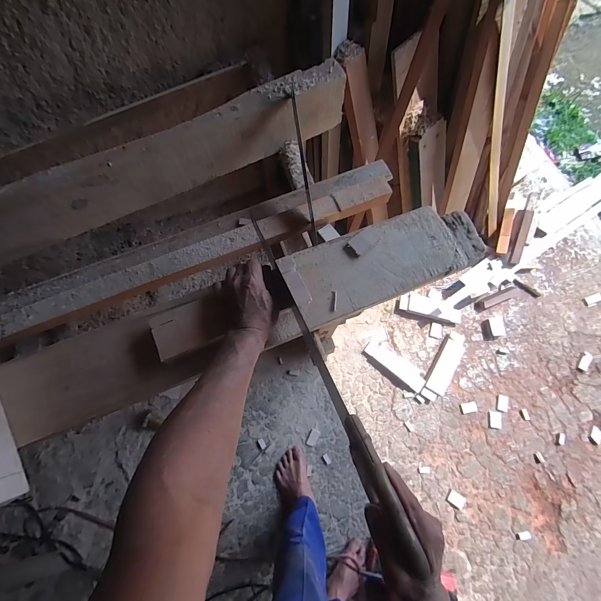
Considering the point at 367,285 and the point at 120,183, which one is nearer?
the point at 367,285

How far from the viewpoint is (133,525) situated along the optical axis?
0.23 m

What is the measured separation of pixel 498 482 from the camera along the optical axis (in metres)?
1.08

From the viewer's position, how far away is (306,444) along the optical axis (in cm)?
110.4

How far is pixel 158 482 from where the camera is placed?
247mm

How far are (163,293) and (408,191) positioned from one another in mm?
964

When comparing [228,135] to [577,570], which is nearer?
[228,135]

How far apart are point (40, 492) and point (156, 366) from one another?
965 millimetres

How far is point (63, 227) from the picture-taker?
24.65 inches

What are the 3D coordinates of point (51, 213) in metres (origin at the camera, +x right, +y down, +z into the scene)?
(-0.477, -0.166, 0.590)

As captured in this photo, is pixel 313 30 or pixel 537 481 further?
pixel 537 481

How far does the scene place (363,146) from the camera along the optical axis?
0.91 meters

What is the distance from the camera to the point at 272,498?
1054 millimetres

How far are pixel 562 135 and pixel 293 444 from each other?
200.2 cm

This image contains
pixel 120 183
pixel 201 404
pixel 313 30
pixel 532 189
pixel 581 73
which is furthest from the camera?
pixel 581 73

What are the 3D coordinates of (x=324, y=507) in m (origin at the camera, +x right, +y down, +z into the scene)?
(0.080, 0.704, 1.048)

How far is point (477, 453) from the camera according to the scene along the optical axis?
3.622 ft

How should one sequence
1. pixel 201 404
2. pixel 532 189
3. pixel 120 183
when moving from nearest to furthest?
pixel 201 404 → pixel 120 183 → pixel 532 189

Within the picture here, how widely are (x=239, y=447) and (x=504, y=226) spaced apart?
4.346 feet

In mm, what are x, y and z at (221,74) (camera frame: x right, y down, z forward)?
(-205, -588, 802)

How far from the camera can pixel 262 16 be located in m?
0.74

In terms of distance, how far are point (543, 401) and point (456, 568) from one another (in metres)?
0.65

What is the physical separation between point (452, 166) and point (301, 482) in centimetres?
114.2
